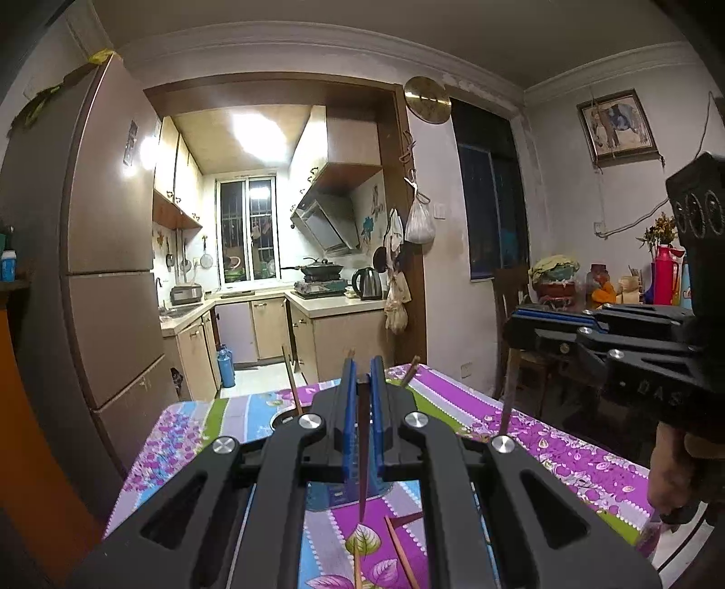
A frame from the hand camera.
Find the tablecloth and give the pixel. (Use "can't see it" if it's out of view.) (566, 453)
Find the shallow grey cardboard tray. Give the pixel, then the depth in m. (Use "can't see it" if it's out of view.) can't see it
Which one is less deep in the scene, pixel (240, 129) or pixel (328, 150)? That would be pixel (328, 150).
